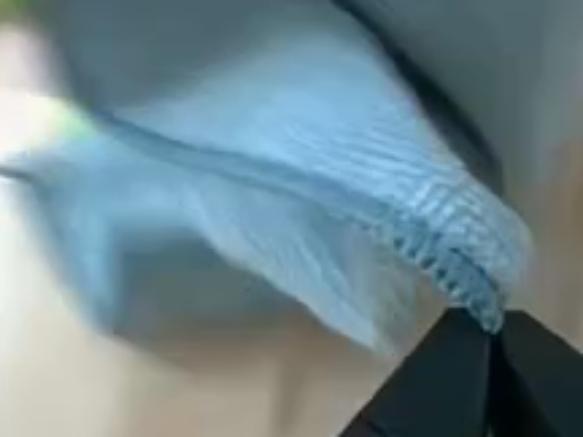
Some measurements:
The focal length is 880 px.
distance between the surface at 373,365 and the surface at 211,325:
51 millimetres
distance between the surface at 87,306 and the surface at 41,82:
88 millimetres
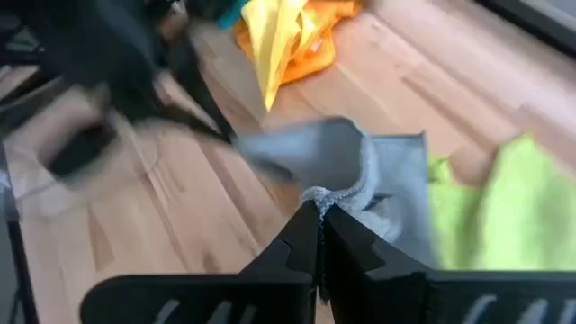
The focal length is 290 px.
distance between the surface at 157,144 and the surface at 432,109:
377 millimetres
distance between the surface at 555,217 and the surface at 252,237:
313 millimetres
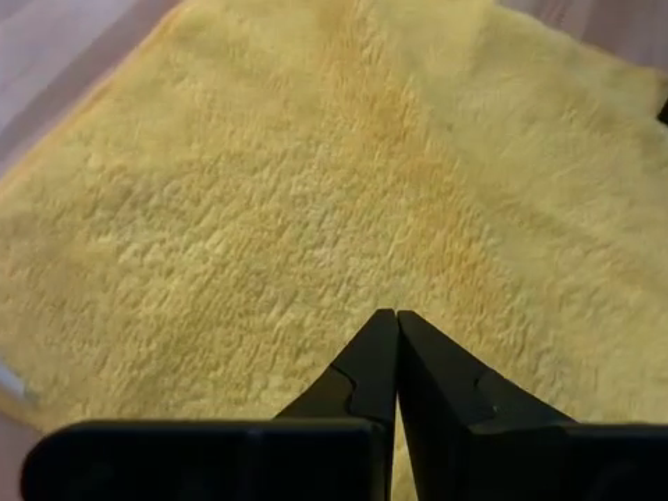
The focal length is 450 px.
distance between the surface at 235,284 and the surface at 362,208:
56 millimetres
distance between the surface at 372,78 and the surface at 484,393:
168 millimetres
